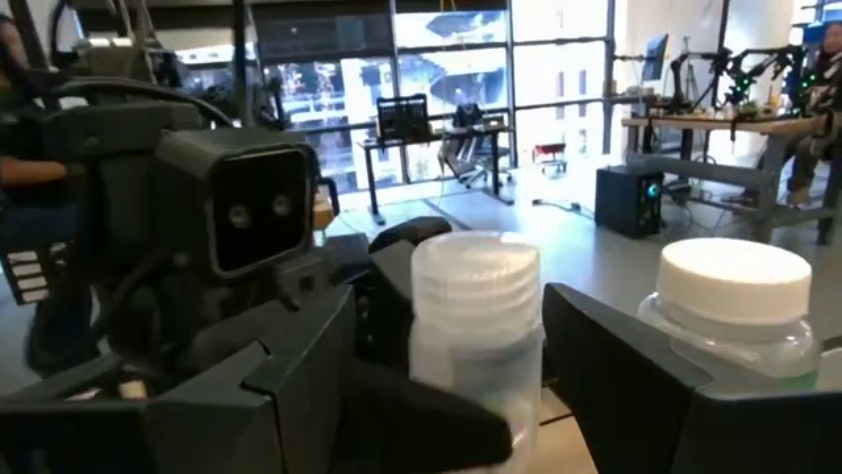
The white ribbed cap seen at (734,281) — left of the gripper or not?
No
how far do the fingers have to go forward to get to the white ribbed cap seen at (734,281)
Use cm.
4.0 centimetres or so.
